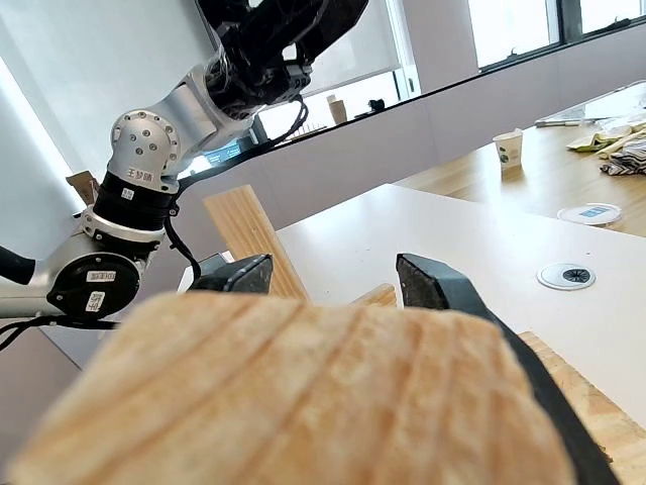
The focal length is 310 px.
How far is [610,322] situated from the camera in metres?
0.302

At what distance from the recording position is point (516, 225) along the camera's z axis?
0.530m

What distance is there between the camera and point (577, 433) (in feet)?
0.156

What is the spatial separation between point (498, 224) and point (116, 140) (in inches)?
22.41

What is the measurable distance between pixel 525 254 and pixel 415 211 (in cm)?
32.1

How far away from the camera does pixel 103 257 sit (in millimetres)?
289

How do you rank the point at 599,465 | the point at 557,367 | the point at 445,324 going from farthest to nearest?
the point at 557,367, the point at 445,324, the point at 599,465

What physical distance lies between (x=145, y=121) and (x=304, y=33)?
0.166m

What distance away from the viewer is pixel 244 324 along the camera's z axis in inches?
2.47

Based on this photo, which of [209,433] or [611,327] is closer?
[209,433]

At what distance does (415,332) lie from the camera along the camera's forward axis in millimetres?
63

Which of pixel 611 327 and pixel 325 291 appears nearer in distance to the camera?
pixel 611 327

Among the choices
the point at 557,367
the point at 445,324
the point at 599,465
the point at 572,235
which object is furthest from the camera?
the point at 572,235

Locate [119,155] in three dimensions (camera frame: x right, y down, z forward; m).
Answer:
(-0.197, -0.089, 0.286)

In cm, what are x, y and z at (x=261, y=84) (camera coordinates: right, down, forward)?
(-5.7, -13.5, 25.0)

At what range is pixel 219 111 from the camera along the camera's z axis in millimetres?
281

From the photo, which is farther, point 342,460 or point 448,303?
point 448,303

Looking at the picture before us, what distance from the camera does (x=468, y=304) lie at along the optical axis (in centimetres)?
7.5

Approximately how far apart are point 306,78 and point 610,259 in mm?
417

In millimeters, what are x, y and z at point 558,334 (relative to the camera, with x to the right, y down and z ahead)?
(229, 85, 310)

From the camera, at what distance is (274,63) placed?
0.240 m

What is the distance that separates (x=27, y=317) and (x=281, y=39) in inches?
12.89

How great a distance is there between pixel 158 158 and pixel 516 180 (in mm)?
774
